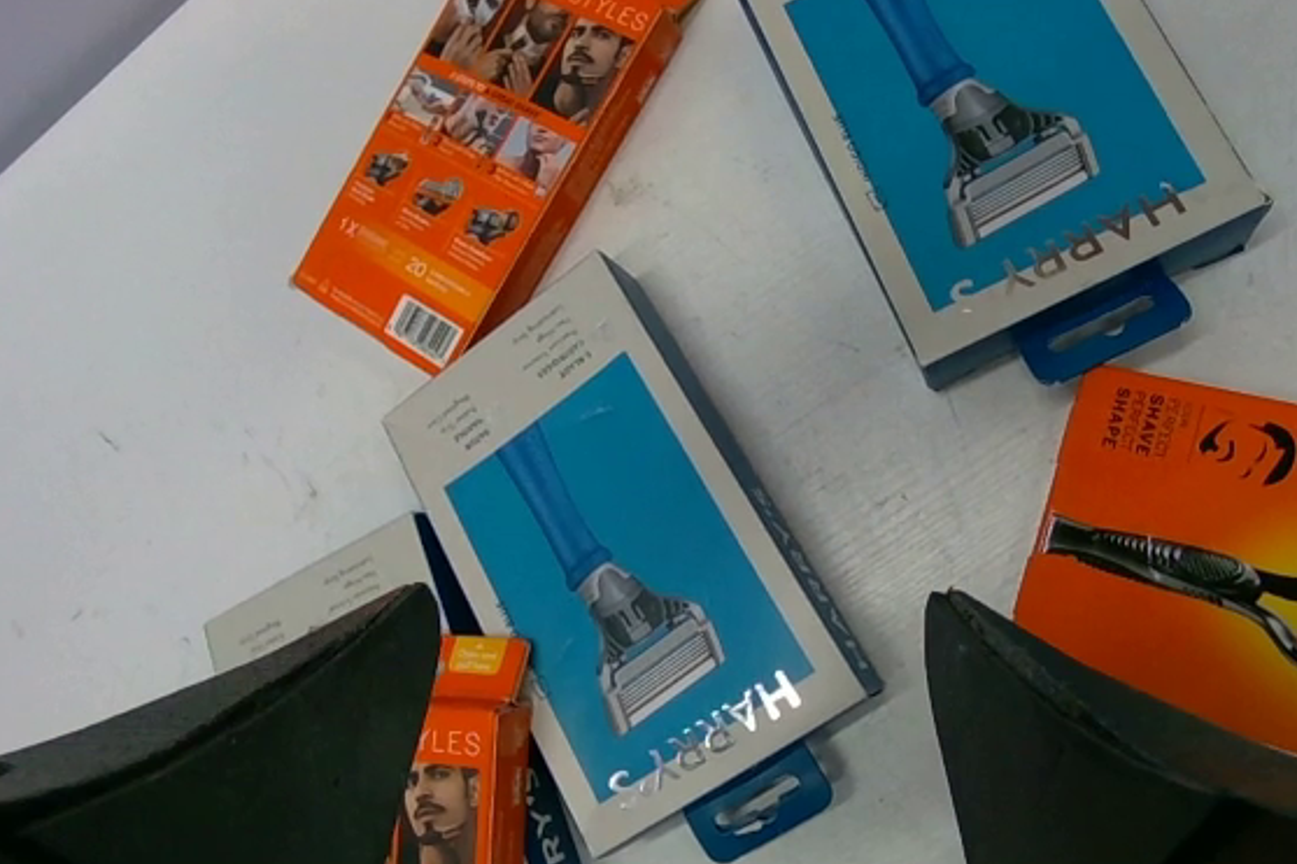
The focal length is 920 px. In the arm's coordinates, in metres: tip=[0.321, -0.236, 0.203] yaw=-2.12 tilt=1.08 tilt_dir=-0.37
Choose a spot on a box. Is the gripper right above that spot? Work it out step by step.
Box: at (1007, 64)
Spot straight below the gripper: (872, 633)
Gap right in the image ≈ 0.054 m
Gap up in the image ≈ 0.187 m
Image right, in the arm's axes = (cos(yaw), sin(yaw)) = (cos(-2.12), sin(-2.12)) = (-0.522, -0.853)
Image up, in the arm's axes = (-sin(yaw), cos(yaw)) = (0.853, -0.522)
Move = gap right * image right + gap up * image up = 0.054 * (-0.522, -0.853) + 0.187 * (0.853, -0.522) = (0.131, -0.144) m
Target = tip + move = (0.321, -0.236) + (0.131, -0.144) = (0.452, -0.380) m
Length of the move = sqrt(0.131^2 + (-0.144)^2) = 0.195 m
Lined up (within 0.02 m)? 0.195 >= 0.02, so no
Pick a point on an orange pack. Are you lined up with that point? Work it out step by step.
Orange pack: at (557, 33)
Spot straight below the gripper: (872, 633)
Gap right in the image ≈ -0.118 m
Gap up in the image ≈ 0.239 m
Image right, in the arm's axes = (cos(yaw), sin(yaw)) = (cos(-2.12), sin(-2.12)) = (-0.522, -0.853)
Image up, in the arm's axes = (-sin(yaw), cos(yaw)) = (0.853, -0.522)
Move = gap right * image right + gap up * image up = -0.118 * (-0.522, -0.853) + 0.239 * (0.853, -0.522) = (0.265, -0.024) m
Target = tip + move = (0.321, -0.236) + (0.265, -0.024) = (0.586, -0.260) m
Length of the move = sqrt(0.265^2 + (-0.024)^2) = 0.266 m
Lined up (within 0.02 m)? 0.266 >= 0.02, so no
